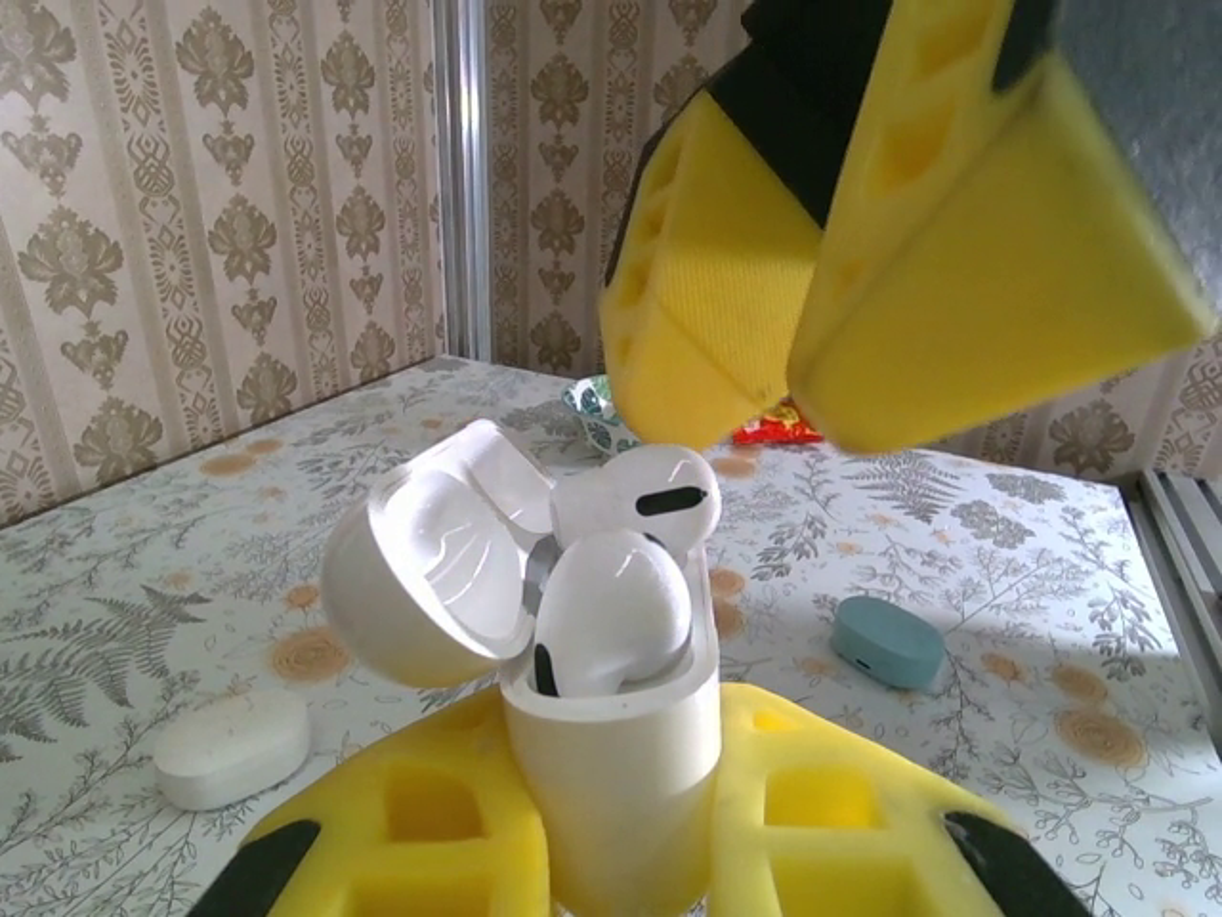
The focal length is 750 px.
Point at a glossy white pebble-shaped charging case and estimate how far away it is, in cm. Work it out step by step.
Location: (243, 744)
Endpoints: (217, 701), (248, 796)
Size in pixels = √((248 - 217)² + (796 - 701)²) = 100 px
Real size ≈ 4.3 cm
Depth = focal length × real size / size in pixels = 750 × 4.3 / 100 = 32.2 cm
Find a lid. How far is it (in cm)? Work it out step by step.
Location: (426, 558)
Endpoints: (374, 487), (528, 641)
Size in pixels = √((528 - 374)² + (641 - 487)²) = 218 px
Real size ≈ 2.0 cm
Depth = focal length × real size / size in pixels = 750 × 2.0 / 218 = 6.9 cm
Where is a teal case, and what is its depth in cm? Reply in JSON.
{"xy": [898, 648], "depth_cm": 38.6}
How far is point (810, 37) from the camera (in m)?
0.131
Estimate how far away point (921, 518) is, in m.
0.566
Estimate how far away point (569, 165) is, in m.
0.804
